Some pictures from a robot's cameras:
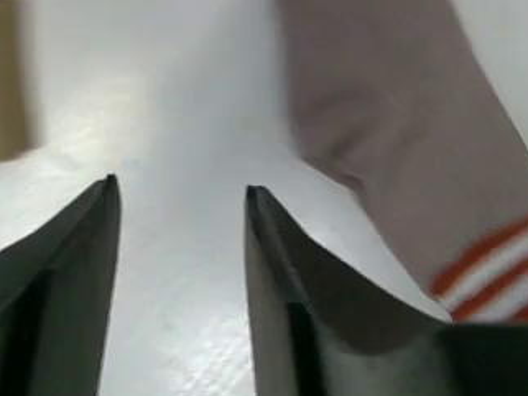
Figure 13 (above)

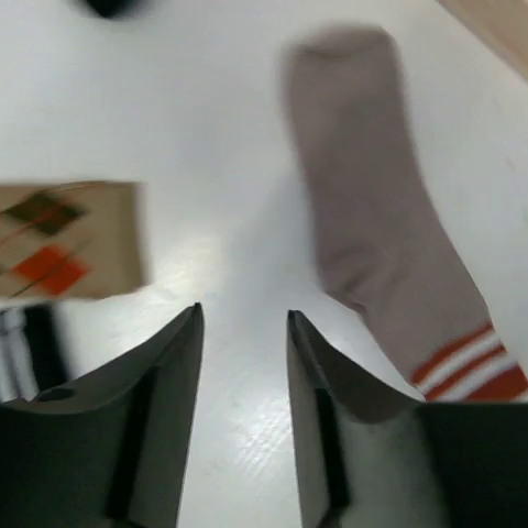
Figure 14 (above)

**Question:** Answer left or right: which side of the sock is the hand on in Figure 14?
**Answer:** Left

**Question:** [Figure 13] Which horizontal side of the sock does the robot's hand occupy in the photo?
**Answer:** Left

